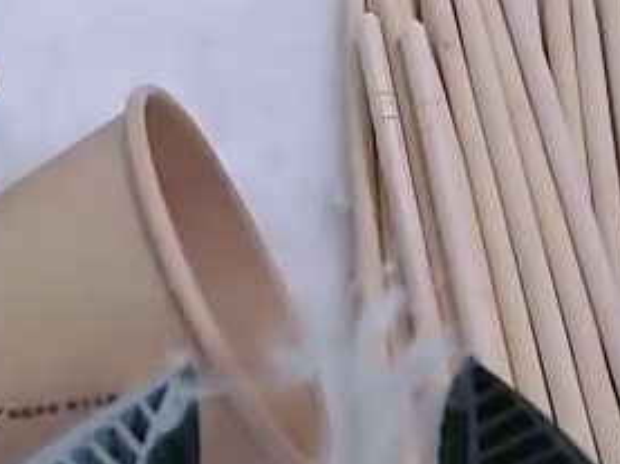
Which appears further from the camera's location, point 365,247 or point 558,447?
point 365,247

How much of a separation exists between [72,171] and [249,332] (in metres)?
0.05

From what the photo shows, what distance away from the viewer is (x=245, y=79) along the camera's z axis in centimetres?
21.7

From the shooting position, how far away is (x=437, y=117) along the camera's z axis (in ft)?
0.67

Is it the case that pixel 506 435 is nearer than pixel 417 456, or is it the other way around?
pixel 506 435

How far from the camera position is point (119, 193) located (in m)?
0.15

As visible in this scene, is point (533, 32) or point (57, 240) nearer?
point (57, 240)

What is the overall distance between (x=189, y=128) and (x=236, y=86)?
0.04 metres

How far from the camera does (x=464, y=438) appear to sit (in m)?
0.12

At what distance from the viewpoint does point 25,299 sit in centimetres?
14.6

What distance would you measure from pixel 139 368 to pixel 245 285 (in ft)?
0.18

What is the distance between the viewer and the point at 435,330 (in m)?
0.19

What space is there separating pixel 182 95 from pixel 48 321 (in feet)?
0.28

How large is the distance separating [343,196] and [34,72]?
0.244ft

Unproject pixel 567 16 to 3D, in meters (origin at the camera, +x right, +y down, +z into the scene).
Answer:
(0.053, -0.045, 0.214)

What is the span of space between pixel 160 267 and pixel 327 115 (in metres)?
0.08

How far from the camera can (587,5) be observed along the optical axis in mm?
214

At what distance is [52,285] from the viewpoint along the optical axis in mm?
145

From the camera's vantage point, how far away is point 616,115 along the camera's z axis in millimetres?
208

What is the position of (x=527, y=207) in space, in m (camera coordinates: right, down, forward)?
(0.042, -0.005, 0.201)

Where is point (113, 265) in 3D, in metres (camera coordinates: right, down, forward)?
(-0.028, 0.005, 0.142)
